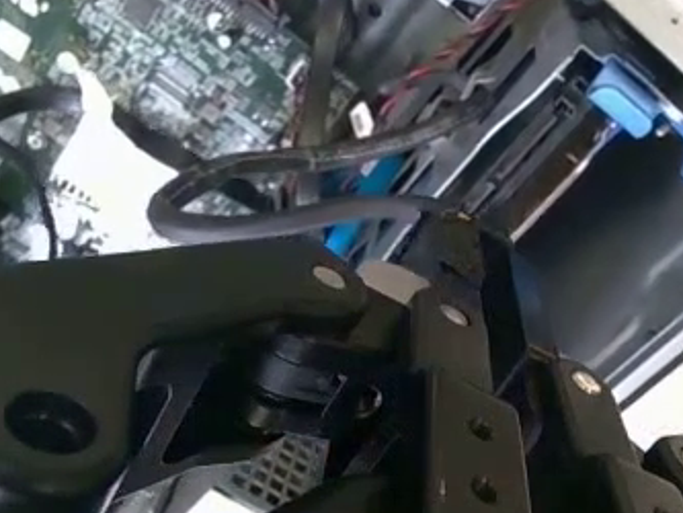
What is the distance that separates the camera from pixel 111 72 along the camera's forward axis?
1.138 ft

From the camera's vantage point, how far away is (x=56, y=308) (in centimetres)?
8.3

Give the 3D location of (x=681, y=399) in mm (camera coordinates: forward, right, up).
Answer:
(409, 181, -76)

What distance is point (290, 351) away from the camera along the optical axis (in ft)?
0.346

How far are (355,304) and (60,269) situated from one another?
39mm

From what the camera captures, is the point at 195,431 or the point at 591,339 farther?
the point at 591,339

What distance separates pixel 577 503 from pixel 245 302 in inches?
1.88

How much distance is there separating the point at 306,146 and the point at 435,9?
0.121 m

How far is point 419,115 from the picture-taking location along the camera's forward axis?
261 mm

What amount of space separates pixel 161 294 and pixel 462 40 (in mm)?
181

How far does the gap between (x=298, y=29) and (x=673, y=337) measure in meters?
0.196

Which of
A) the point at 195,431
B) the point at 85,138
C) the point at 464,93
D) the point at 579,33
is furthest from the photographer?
the point at 85,138

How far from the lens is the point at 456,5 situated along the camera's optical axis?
235 millimetres

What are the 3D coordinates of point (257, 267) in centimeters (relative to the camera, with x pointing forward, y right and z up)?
(10.6, -1.0, -0.2)

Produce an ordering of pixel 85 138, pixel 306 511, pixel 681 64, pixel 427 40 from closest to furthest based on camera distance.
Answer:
pixel 306 511, pixel 681 64, pixel 427 40, pixel 85 138

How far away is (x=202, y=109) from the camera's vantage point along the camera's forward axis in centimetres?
34.7

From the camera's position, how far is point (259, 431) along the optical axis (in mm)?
107

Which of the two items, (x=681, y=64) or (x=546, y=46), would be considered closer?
(x=681, y=64)

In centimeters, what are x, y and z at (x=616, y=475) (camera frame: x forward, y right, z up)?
(9.2, 3.3, -2.6)

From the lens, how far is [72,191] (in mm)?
373

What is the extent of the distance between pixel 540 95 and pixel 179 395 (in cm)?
12.7

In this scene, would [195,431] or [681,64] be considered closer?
[195,431]

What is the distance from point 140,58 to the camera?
13.47 inches
